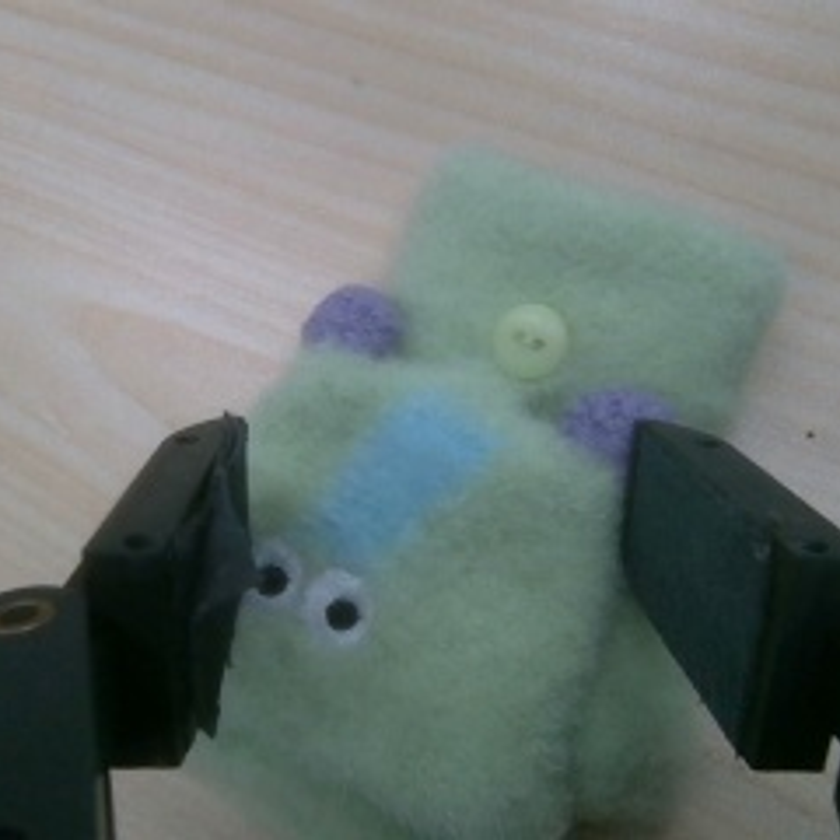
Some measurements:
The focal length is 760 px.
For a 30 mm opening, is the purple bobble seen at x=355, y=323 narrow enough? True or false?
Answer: true
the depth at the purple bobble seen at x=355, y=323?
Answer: 0.126 m
